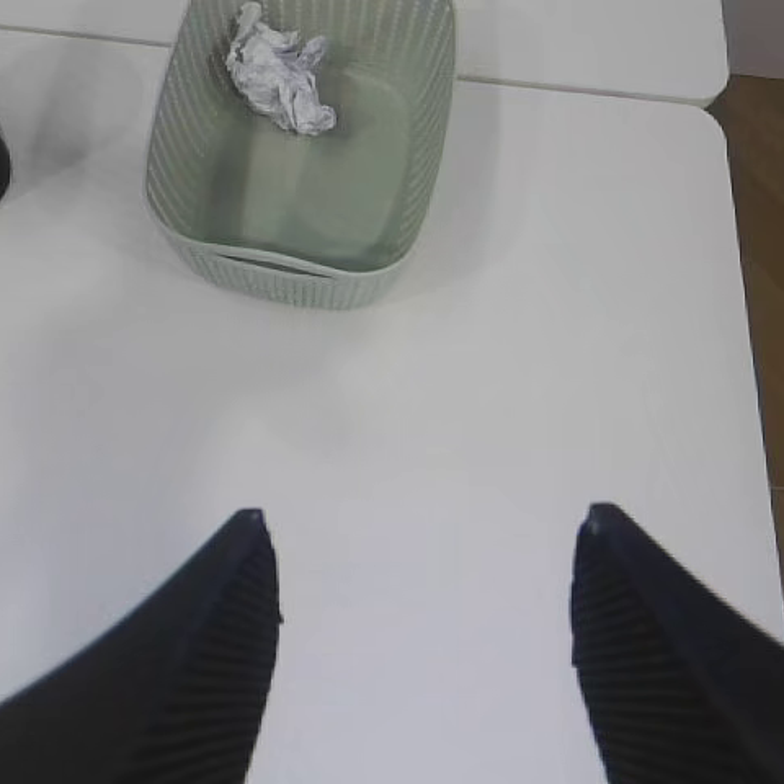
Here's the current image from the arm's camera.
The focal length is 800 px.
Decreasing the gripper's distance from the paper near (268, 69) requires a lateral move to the left.
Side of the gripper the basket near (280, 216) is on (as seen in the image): left
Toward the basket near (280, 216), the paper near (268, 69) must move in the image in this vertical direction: down.
